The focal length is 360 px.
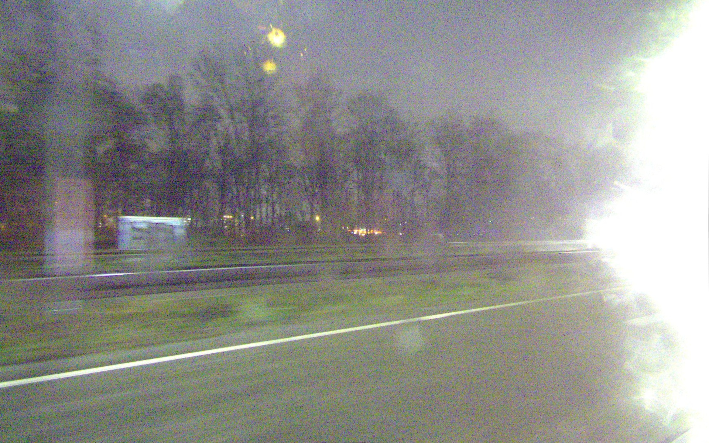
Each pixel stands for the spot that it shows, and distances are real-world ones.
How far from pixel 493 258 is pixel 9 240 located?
59.1ft

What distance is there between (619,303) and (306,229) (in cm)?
1720

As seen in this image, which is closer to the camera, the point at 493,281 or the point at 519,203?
the point at 493,281

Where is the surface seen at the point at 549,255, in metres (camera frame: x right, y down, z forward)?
(5.38, 0.83, 10.16)

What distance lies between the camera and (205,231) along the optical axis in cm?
1799

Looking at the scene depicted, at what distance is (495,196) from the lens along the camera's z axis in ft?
101

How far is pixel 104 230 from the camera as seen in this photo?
54.0 feet

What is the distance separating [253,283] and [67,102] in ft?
11.6

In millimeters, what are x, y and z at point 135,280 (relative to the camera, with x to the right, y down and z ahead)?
(-3111, 756, 5107)

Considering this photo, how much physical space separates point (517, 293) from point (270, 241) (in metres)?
15.3

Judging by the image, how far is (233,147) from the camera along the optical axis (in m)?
33.4

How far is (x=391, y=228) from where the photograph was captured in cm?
2461

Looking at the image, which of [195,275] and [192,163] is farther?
[192,163]

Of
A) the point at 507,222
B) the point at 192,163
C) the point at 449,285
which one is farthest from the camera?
the point at 507,222

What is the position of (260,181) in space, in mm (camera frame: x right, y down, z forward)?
(-12185, -5208, 45790)

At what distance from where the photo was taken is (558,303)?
6.75 metres

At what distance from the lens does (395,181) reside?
183 ft

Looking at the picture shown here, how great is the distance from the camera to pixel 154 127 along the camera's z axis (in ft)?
85.6

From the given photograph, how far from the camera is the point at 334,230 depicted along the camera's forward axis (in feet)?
73.1

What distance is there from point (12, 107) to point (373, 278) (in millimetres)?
15441

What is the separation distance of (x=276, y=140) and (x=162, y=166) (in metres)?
11.2

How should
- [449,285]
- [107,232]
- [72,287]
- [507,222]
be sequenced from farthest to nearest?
[507,222] > [107,232] > [449,285] > [72,287]

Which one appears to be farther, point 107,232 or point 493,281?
point 107,232
